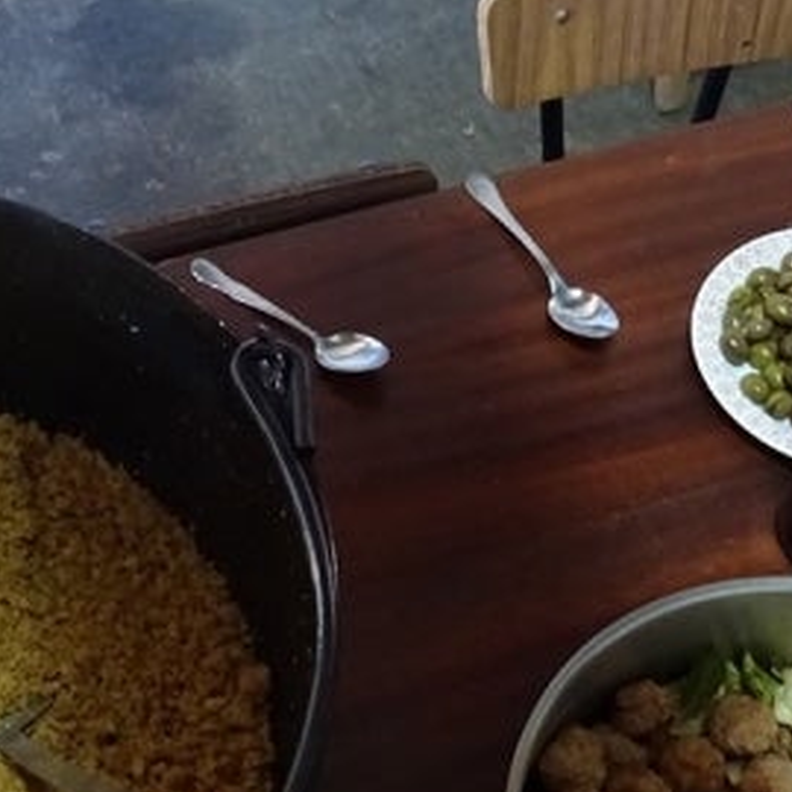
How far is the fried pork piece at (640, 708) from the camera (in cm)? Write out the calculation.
Edges: (611, 708), (679, 708)
True size across the view ≈ 4.1 cm
Size in pixels = 679 - 611 = 68 px
Focal length ≈ 1430 px
Distance = focal length * true size / size in pixels = 1430 * 4.1 / 68 = 86.2 cm
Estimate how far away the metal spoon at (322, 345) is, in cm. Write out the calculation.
Edges: (189, 274), (386, 365)
True size across the view ≈ 16.4 cm
Size in pixels = sqrt((386 - 189)^2 + (365 - 274)^2) = 217 px
Distance = focal length * true size / size in pixels = 1430 * 16.4 / 217 = 108.1 cm
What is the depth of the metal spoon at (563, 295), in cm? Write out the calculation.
Edges: (464, 185), (609, 340)
True size across the view ≈ 16.4 cm
Size in pixels = sqrt((609 - 464)^2 + (340 - 185)^2) = 212 px
Distance = focal length * true size / size in pixels = 1430 * 16.4 / 212 = 110.6 cm
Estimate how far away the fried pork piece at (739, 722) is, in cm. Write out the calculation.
Edges: (708, 726), (778, 726)
True size across the view ≈ 4.2 cm
Size in pixels = 778 - 708 = 70 px
Distance = focal length * true size / size in pixels = 1430 * 4.2 / 70 = 85.8 cm
